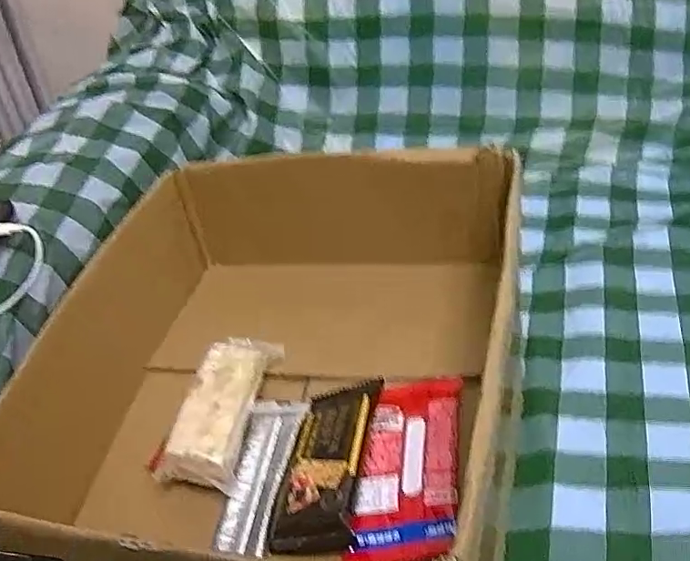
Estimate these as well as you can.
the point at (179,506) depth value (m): 0.387
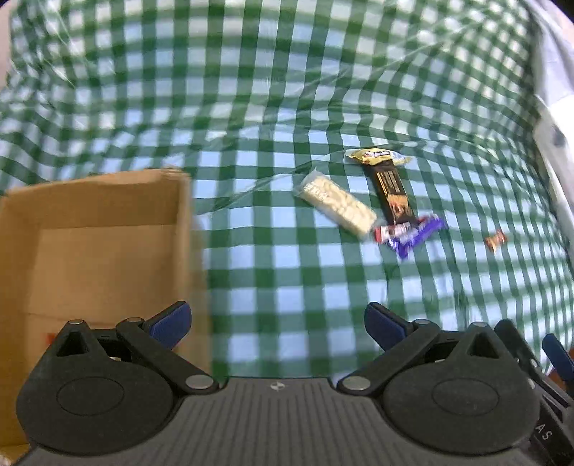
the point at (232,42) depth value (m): 0.350
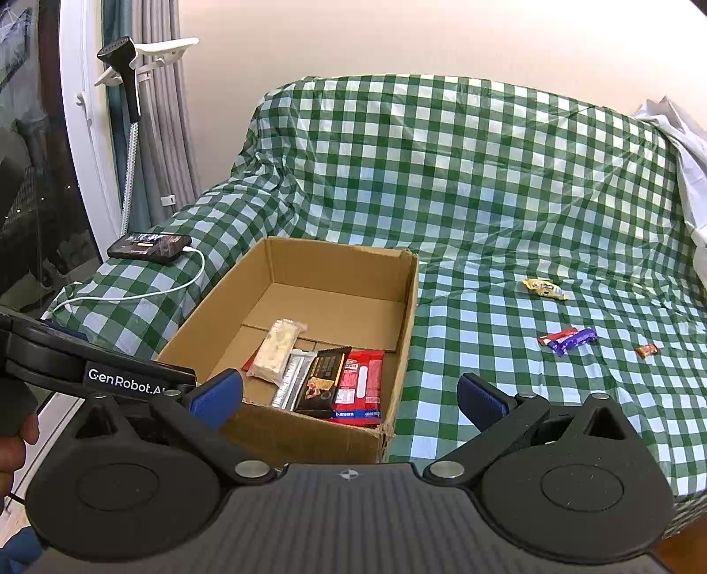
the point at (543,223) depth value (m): 0.682
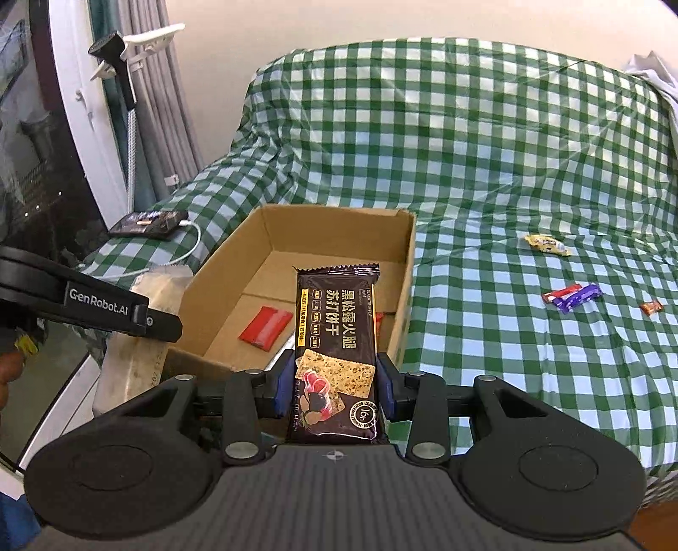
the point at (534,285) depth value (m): 0.490
